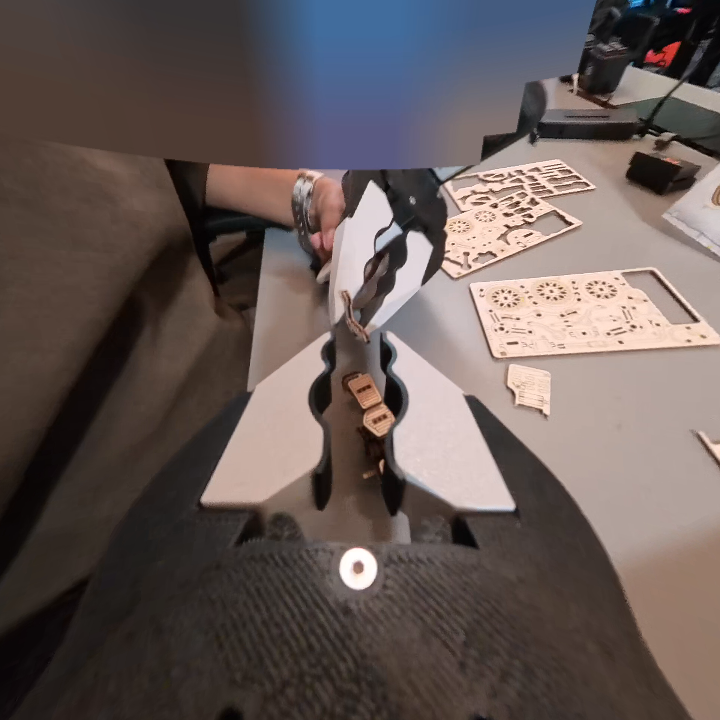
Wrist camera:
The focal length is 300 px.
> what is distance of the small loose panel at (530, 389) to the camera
Approximately 21.8 centimetres.
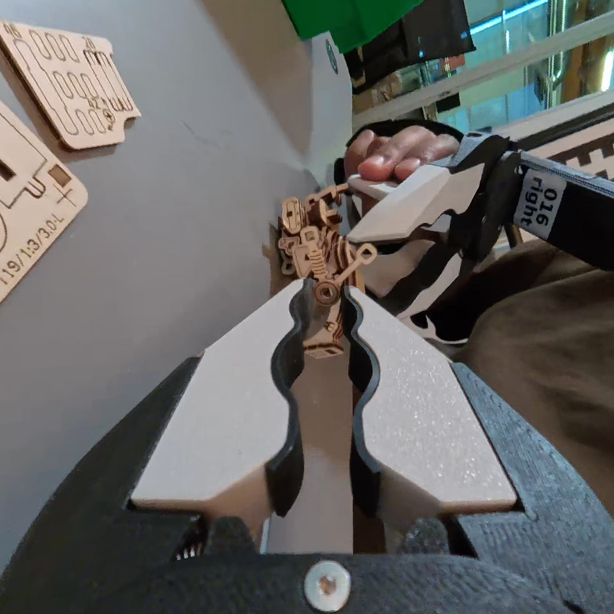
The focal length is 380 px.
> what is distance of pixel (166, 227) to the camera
Approximately 13.4 centimetres.
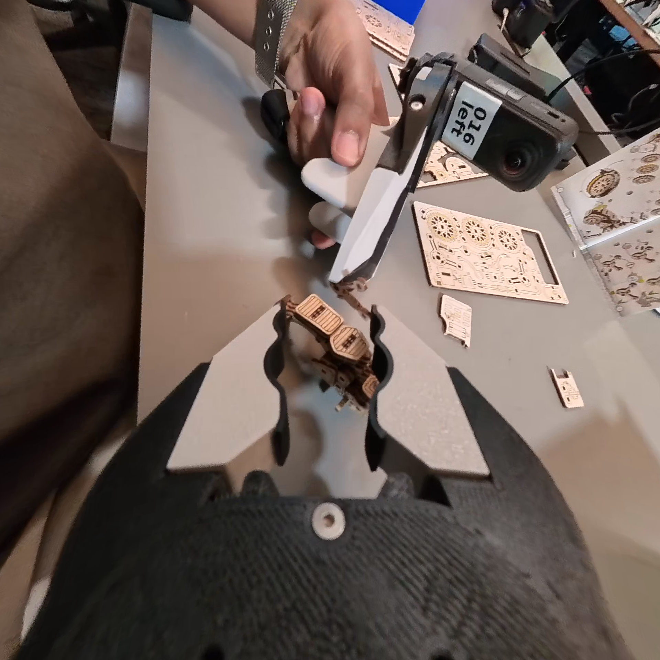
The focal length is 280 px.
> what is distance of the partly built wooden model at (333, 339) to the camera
Approximately 13.7 centimetres.
